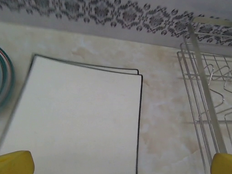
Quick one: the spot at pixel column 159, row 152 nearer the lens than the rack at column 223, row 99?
yes
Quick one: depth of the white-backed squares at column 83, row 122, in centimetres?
approximately 32.2 centimetres
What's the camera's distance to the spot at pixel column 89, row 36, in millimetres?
approximately 433 millimetres
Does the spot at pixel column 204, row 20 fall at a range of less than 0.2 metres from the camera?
no
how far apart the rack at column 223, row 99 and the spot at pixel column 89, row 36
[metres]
approximately 0.353 metres
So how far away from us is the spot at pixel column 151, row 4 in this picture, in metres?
approximately 0.362 metres
